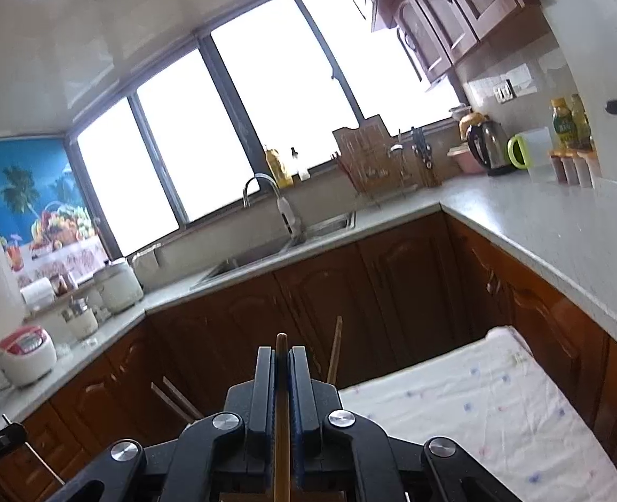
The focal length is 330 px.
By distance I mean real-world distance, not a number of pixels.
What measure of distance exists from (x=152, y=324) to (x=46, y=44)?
1628 millimetres

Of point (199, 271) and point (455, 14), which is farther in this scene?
point (199, 271)

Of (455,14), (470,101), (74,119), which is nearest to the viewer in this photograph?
(455,14)

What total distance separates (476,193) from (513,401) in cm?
85.9

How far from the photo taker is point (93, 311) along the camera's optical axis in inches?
62.51

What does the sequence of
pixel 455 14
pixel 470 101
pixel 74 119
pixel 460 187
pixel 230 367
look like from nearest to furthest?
1. pixel 455 14
2. pixel 460 187
3. pixel 230 367
4. pixel 470 101
5. pixel 74 119

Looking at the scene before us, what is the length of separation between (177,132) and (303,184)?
0.966 m

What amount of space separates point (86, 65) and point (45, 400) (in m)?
1.871

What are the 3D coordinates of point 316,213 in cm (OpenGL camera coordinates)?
(4.3, 20.6, -179.0)

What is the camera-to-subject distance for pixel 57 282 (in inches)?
59.69

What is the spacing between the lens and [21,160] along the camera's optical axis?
59.74 inches

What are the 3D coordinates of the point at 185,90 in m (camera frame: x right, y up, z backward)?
(-0.787, 1.081, -1.887)

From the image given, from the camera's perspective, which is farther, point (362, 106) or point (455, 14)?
point (362, 106)

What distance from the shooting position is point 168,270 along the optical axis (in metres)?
2.021

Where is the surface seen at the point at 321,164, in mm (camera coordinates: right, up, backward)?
(78, 481, -1791)

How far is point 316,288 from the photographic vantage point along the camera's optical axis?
4.305ft

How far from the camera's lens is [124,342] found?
126.8cm

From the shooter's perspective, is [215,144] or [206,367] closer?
[206,367]

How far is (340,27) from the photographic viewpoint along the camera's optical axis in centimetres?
166.0

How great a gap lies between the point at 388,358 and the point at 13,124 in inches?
104.46

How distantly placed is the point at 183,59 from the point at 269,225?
51.37 inches

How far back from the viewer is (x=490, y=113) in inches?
57.22

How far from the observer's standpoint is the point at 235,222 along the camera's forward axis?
1.893 m
